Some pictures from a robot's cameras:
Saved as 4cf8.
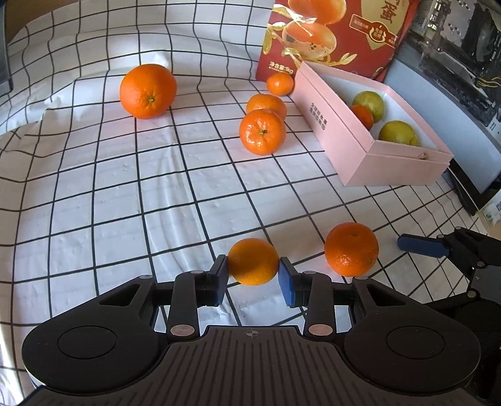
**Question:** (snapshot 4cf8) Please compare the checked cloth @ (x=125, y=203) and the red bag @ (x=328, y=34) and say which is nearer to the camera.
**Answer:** checked cloth

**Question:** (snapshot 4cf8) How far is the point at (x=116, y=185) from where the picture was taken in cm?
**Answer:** 19.1

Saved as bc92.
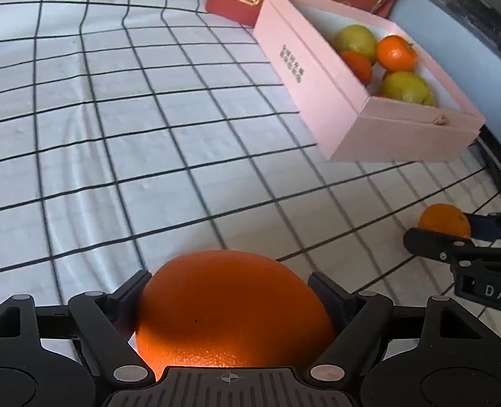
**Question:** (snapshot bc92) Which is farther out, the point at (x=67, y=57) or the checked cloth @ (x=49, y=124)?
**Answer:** point at (x=67, y=57)

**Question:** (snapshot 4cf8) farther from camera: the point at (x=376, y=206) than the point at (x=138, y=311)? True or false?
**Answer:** True

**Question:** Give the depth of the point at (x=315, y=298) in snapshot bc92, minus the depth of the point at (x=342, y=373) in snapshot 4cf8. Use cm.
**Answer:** 7.1

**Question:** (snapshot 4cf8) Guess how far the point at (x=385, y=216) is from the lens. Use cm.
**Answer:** 23.1

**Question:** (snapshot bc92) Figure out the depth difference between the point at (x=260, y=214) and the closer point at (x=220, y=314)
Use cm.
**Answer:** 11.0

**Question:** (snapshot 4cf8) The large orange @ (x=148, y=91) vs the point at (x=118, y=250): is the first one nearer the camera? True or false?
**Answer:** False

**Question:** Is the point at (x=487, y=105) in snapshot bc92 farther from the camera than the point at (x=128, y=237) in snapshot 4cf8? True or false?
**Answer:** True

